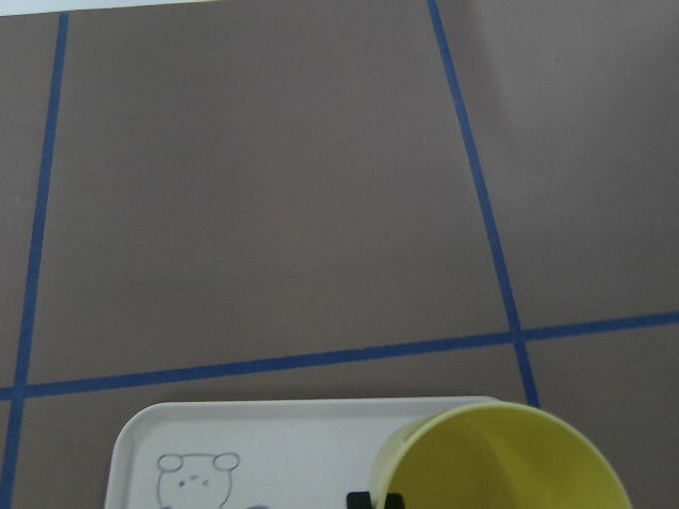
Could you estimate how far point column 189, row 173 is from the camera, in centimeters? 46.1 centimeters
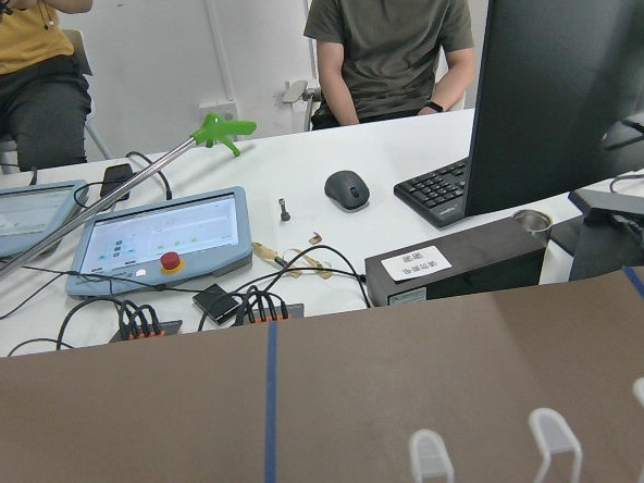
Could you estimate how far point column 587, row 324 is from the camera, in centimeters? 51.1 centimeters
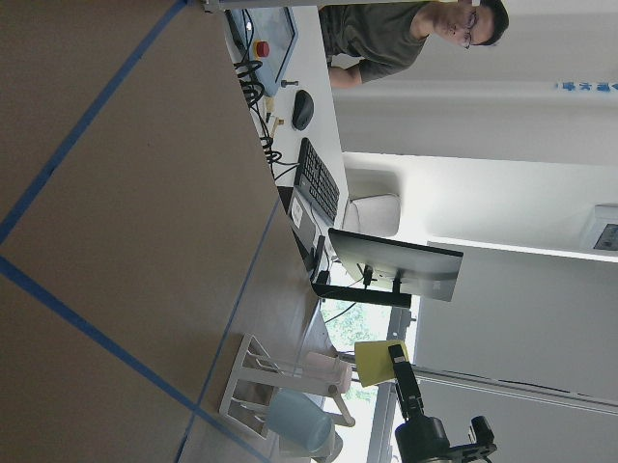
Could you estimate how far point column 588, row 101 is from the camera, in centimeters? 219.3 centimeters
